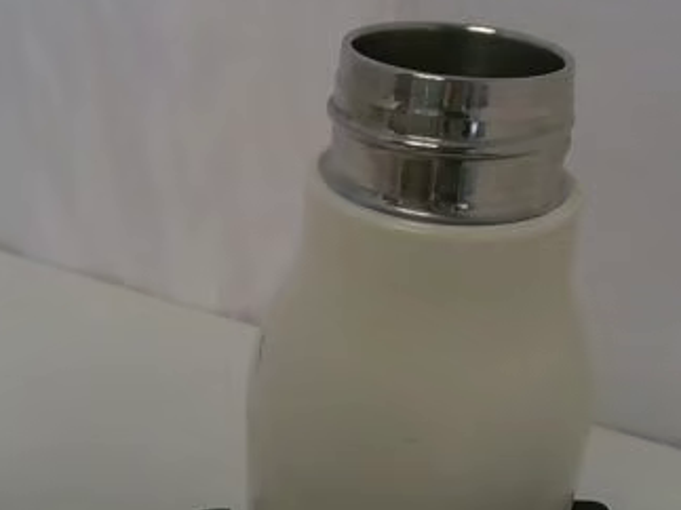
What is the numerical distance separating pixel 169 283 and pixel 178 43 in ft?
0.472

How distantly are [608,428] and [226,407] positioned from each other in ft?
0.616

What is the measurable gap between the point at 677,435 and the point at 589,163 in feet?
0.474

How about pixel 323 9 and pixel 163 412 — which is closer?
pixel 323 9

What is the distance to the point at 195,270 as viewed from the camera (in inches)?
18.41

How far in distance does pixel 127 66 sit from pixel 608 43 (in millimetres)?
233

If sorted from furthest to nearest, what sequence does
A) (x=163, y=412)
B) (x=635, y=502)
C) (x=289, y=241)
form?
1. (x=289, y=241)
2. (x=163, y=412)
3. (x=635, y=502)

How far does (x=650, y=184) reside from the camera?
340 millimetres

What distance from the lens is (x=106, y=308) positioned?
0.475 m

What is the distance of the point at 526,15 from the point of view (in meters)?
0.329

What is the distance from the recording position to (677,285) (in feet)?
1.166

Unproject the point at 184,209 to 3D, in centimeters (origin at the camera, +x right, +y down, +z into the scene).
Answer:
(-8.3, -2.4, 45.0)

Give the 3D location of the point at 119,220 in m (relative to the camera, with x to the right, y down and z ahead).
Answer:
(-0.125, -0.020, 0.473)

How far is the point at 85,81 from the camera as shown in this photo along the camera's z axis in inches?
17.12

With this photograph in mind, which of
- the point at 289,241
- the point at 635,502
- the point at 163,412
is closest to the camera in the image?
the point at 635,502

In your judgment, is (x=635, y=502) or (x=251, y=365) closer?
(x=635, y=502)

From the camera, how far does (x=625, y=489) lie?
0.367 m

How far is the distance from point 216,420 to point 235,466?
34mm

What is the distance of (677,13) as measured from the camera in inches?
12.04

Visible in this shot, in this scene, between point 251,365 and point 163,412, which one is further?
point 251,365

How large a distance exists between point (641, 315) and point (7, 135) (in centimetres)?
35.4

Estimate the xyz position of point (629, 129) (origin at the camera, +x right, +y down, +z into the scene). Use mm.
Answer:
(117, -51, 333)

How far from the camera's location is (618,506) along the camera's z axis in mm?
357
